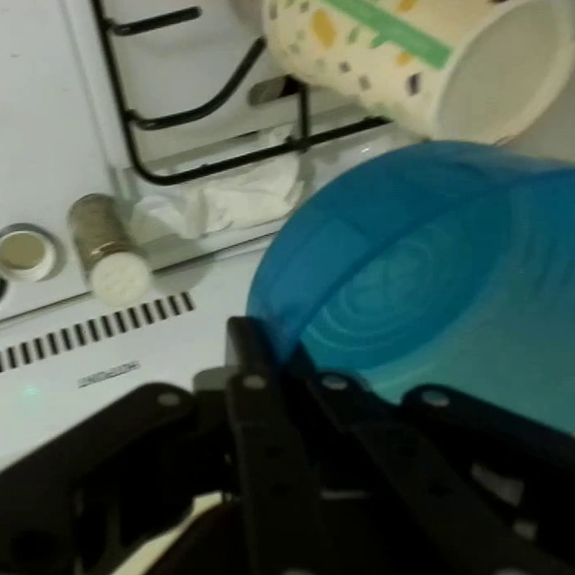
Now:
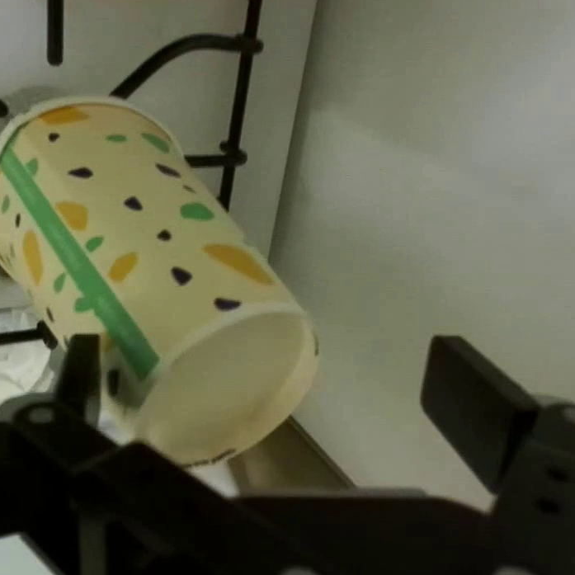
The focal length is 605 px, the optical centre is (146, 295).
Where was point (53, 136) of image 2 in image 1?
out of view
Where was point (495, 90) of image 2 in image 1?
out of view
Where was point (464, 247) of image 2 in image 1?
out of view
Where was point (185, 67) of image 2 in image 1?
out of view
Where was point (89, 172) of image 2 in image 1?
out of view
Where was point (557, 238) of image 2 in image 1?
out of view
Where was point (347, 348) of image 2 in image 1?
out of view
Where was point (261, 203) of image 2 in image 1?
out of view
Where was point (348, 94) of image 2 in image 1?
out of view
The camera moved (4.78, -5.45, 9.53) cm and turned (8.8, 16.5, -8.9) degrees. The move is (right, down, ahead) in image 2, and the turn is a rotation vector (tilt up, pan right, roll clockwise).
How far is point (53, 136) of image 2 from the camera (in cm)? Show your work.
In image 1: out of view, so can't triangulate
Depth by eye ~ 20.4 cm
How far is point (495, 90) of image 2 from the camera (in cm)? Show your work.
In image 1: out of view, so can't triangulate
Depth by eye ~ 26.9 cm
